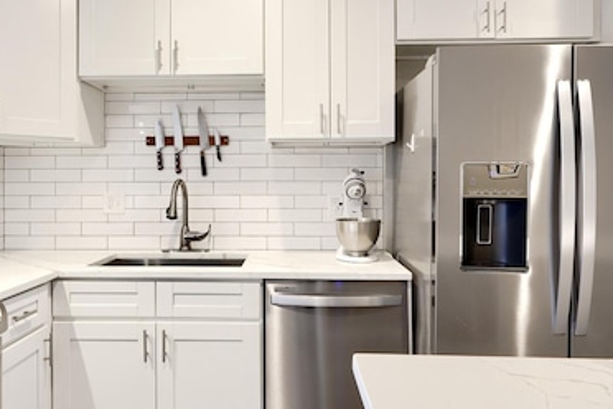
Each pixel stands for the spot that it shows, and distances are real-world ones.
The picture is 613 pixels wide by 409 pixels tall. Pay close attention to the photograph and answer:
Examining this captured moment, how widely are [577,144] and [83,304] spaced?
2091mm

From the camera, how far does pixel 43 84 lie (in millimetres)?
2281

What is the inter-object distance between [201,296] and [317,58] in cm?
123

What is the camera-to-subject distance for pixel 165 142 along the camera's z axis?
9.09 ft

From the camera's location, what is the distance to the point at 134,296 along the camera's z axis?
7.29 ft

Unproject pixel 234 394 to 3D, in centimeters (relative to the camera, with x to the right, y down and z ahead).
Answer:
(-32, 83, 226)

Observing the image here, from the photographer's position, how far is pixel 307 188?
9.32 feet

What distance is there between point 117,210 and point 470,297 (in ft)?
6.18

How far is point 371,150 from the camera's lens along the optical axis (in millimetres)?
2855

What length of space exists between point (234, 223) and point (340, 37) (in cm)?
114

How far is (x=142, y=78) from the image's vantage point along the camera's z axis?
2.45 m

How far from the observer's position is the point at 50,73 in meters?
2.30

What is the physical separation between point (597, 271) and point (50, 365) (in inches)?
87.4

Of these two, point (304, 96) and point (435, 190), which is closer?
point (435, 190)

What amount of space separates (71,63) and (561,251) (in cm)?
227

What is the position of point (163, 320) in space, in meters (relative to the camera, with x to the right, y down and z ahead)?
(-0.64, 0.51, 2.24)

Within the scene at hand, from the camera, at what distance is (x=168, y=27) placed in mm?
2404

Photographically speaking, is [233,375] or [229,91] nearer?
[233,375]

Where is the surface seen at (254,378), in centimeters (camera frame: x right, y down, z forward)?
(-23, 76, 226)

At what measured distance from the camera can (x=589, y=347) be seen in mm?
1953
